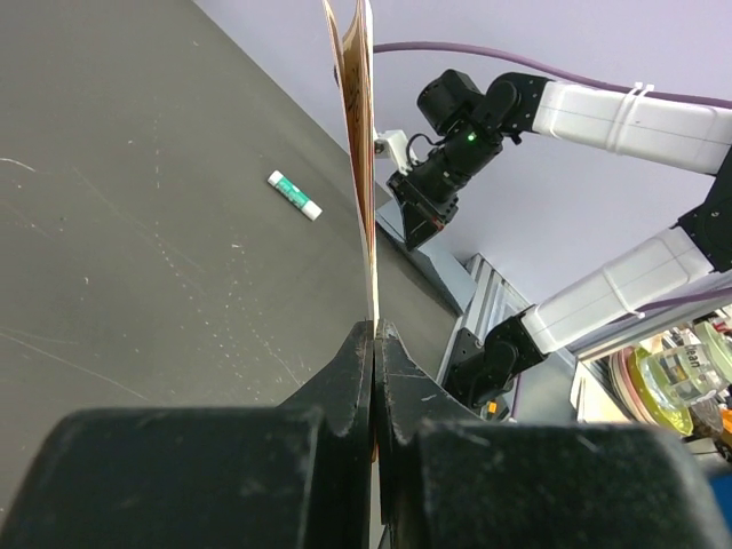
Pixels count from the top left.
1. Depth reading at the spot at pixel (320, 149) in meters? Number only.
0.724
2. Let me know the depth of the spot at pixel (651, 101). (in meters) Number only.
0.417
3. Which sits closer to the camera, the spot at pixel (332, 199) or the spot at pixel (264, 267), in this frame?
spot at pixel (264, 267)
